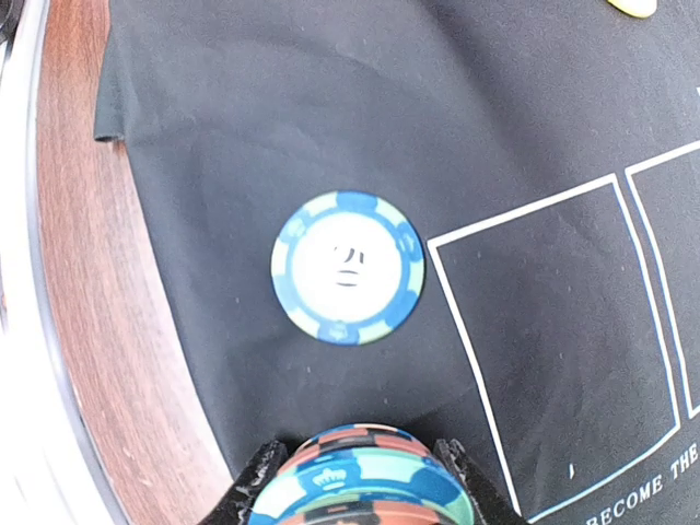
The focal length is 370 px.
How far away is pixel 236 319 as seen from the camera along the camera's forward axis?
3.76 inches

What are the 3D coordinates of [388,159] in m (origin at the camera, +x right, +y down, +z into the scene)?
(0.009, -0.028, 0.100)

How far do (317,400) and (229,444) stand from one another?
0.097 feet

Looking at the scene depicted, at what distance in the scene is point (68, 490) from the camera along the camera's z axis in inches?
3.68

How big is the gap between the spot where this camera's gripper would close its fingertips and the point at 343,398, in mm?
19

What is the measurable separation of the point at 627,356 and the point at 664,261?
3.6 centimetres

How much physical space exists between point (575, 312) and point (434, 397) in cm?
4.9

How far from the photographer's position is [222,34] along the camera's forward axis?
10.2 cm

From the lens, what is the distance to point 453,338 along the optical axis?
96 mm

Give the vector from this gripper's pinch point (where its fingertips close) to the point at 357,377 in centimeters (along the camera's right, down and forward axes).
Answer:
(-0.1, -2.4, 0.2)

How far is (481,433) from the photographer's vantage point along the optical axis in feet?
0.303

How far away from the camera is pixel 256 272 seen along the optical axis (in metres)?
0.097

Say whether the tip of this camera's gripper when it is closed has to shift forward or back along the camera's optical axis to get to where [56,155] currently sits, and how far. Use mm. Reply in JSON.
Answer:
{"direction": "forward", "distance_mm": 18}

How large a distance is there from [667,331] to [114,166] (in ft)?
0.655

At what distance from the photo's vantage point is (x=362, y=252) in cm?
9.6

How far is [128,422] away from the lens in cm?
9.7

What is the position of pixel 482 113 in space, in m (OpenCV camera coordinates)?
(0.039, -0.044, 0.102)

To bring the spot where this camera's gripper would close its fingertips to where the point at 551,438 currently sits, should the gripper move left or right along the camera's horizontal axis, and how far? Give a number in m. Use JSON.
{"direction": "right", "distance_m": 0.057}

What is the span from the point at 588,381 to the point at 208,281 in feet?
0.378

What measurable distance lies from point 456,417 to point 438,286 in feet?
0.121

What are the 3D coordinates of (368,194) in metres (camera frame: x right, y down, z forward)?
(0.004, -0.018, 0.099)

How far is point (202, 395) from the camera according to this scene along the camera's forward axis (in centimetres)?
9.4
